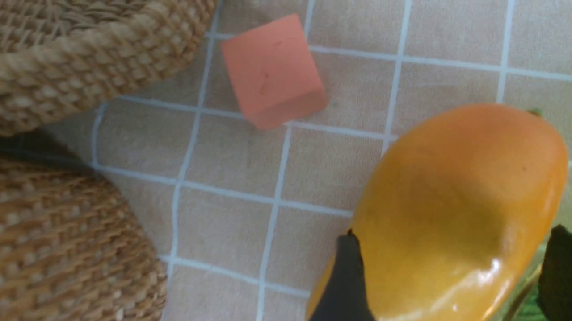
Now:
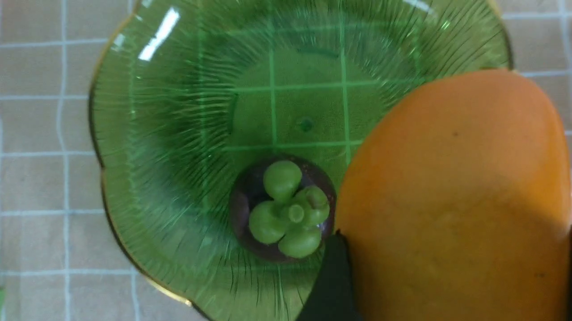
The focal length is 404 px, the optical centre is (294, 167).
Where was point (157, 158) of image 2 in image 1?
out of view
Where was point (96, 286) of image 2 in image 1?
out of view
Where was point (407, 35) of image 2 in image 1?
out of view
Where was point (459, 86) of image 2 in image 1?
moved
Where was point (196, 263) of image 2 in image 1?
out of view
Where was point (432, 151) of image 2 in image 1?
moved
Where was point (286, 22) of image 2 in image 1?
out of view
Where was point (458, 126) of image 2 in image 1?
moved
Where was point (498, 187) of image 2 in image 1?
moved
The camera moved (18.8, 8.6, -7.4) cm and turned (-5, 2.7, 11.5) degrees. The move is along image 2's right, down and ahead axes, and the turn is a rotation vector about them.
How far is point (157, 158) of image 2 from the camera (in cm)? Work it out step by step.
Same point in image 1: out of view, so can't triangulate
Depth: about 25.6 cm
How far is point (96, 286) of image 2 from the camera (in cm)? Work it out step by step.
Same point in image 1: out of view, so can't triangulate
Depth: about 26.8 cm
